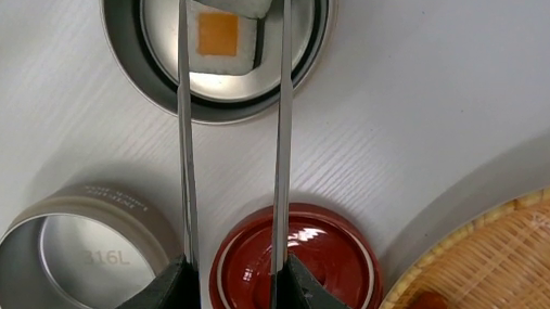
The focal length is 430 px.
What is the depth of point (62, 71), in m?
0.267
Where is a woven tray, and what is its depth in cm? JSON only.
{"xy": [513, 273], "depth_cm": 28.0}
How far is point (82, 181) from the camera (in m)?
0.292
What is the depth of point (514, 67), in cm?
24.3
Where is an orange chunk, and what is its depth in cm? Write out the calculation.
Position in the image: (217, 25)
Edge pixels: (199, 34), (238, 35)
Size in pixels = √((238 - 199)² + (35 - 34)²) = 39 px
Physical size ≈ 2.1 cm
Distance = focal length × physical size / size in pixels = 430 × 2.1 / 39 = 23.2 cm
